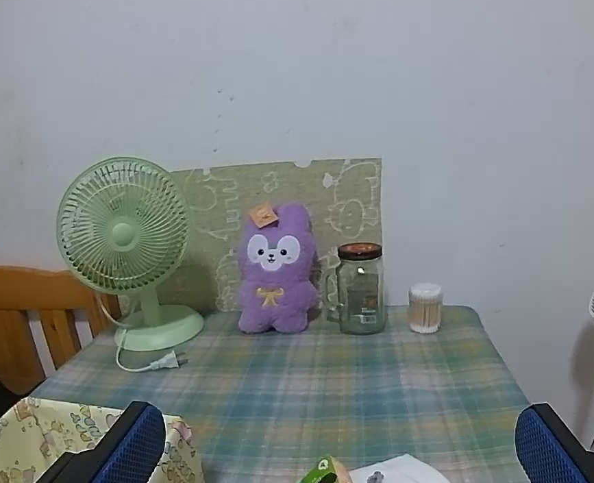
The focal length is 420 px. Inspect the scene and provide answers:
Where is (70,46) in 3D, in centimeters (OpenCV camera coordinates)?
(-49.3, -42.8, 74.6)

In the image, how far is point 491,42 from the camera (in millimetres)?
653

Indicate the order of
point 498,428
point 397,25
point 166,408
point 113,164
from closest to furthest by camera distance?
point 498,428 → point 166,408 → point 113,164 → point 397,25

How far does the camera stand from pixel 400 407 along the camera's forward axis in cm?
46.4

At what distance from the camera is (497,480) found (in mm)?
318

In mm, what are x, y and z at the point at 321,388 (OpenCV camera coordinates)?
(30, 190, 523)

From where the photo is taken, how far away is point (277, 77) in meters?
0.721

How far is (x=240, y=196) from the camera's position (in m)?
0.777

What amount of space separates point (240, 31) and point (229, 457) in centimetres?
68.7

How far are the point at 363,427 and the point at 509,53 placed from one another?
67.8 cm

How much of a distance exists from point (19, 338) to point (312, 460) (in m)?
0.888

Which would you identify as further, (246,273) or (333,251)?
(333,251)

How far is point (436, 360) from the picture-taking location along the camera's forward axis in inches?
22.24

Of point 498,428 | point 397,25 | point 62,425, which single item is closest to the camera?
point 62,425

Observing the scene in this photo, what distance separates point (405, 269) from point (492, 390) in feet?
1.071

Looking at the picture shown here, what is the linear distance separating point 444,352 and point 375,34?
552mm

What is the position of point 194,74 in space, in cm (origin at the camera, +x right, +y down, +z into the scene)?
(-19.5, -31.5, 73.6)

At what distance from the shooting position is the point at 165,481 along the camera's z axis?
0.875 feet

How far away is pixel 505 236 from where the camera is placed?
72.6cm

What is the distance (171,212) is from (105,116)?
0.327 metres

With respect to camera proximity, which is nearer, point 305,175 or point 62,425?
point 62,425

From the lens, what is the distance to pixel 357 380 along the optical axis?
1.754 ft
